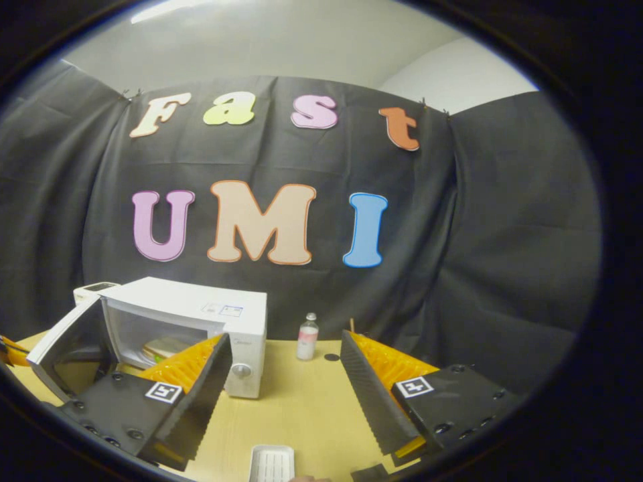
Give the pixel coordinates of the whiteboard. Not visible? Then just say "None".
None
Point to the microwave. Not visible? Then just say "None".
195,314
Where in the image do you see the bottle, and how far from the camera (in inches)? Not visible? Then just say "None".
307,337, 24 in
